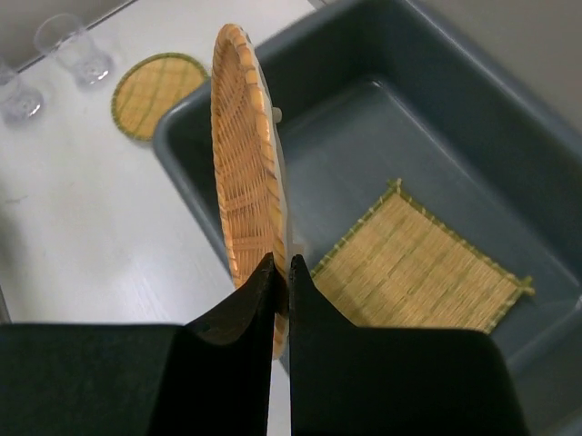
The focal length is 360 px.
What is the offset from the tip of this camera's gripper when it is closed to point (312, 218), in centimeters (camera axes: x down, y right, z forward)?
(-1.5, 2.5, 36.6)

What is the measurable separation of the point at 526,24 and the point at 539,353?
360 millimetres

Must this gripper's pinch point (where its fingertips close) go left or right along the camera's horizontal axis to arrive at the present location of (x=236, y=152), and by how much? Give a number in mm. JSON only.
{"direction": "left", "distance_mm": 32}

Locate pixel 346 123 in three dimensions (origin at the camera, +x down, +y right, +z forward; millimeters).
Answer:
(-144, 74, 556)

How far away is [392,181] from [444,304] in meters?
0.181

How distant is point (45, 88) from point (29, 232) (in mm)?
291

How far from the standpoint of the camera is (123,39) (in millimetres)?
685

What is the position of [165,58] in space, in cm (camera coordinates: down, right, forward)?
(-28.2, -23.9, 63.5)

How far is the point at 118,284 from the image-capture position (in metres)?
0.531

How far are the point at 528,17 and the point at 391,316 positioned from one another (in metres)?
0.347

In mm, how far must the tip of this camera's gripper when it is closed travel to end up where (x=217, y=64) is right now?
126

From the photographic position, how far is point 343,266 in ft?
1.565

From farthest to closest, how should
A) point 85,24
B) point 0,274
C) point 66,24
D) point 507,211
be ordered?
point 85,24 > point 66,24 > point 0,274 > point 507,211

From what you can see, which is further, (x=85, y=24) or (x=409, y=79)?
(x=85, y=24)

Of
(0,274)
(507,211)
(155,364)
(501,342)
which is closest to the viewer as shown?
(155,364)

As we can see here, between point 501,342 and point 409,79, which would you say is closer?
point 501,342

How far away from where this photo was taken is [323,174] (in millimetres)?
535

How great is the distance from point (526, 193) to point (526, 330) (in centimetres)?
16.7

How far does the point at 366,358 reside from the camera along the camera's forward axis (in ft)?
0.105

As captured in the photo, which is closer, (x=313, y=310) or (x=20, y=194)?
(x=313, y=310)

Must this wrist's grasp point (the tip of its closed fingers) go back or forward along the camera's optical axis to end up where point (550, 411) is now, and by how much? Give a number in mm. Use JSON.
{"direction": "forward", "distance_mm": 169}

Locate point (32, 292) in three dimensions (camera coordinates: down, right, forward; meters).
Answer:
(0.119, -0.414, 0.547)

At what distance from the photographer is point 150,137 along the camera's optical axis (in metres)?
0.583

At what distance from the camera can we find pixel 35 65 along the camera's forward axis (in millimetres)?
697

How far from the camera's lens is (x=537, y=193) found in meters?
0.420

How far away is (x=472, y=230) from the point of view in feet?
1.570

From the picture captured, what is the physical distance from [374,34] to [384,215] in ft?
0.831
